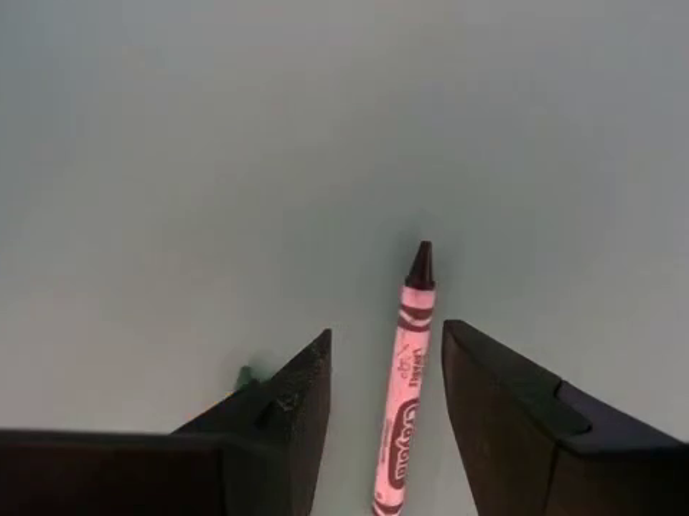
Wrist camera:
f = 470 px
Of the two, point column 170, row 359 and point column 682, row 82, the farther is point column 170, row 359.
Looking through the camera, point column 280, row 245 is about 12 centimetres away.
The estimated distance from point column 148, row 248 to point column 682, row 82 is 14 centimetres.
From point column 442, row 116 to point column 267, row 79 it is 4 centimetres.
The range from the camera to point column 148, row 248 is 13 centimetres.
